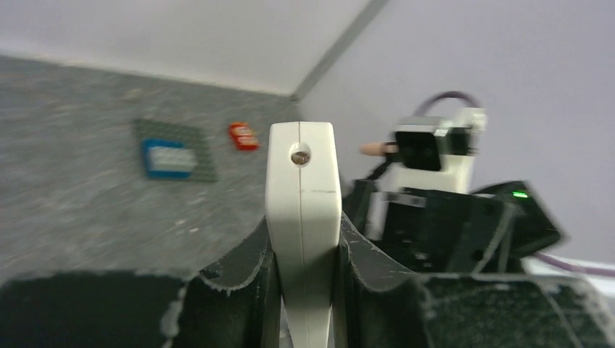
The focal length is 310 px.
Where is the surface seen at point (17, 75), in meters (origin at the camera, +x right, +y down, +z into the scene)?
(-0.440, -0.147, 0.463)

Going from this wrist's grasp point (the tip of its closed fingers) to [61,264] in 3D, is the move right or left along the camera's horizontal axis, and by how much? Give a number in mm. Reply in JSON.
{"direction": "left", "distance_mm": 292}

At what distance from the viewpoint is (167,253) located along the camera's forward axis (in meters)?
0.450

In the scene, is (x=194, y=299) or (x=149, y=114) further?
(x=149, y=114)

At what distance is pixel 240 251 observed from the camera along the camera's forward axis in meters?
0.091

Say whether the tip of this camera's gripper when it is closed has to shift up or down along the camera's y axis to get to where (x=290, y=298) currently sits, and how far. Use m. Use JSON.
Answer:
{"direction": "down", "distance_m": 0.026}

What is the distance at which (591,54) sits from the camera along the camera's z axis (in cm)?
61.6

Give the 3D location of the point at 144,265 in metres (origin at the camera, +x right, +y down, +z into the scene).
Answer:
(-0.227, 0.124, 0.419)

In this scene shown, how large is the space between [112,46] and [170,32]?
107mm

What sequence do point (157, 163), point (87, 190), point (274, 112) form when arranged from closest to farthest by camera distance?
point (87, 190) < point (157, 163) < point (274, 112)

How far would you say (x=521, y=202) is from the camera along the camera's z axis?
0.269m

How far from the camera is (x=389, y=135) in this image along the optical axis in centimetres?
88.1

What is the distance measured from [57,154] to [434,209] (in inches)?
19.36

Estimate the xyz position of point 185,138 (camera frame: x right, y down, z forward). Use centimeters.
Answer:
(-24.1, -6.7, 59.2)

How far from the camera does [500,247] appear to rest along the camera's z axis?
0.207 m

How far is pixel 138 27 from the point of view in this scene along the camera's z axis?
0.571 metres

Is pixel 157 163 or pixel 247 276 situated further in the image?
pixel 157 163

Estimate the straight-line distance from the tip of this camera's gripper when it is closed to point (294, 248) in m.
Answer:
0.057

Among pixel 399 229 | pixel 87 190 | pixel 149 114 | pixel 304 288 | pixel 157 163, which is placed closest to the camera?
pixel 304 288

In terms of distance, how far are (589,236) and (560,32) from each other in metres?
0.430

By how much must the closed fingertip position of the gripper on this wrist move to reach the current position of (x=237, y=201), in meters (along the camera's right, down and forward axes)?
(-0.140, 0.033, 0.445)

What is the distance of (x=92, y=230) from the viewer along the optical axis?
1.322 feet

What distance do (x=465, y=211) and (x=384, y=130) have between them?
69.1 centimetres

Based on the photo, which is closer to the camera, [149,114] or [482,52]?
[149,114]

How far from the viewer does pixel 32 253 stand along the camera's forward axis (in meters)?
0.350

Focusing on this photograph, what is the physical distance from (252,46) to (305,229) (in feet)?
2.530

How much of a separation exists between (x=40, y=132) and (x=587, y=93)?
96.4 cm
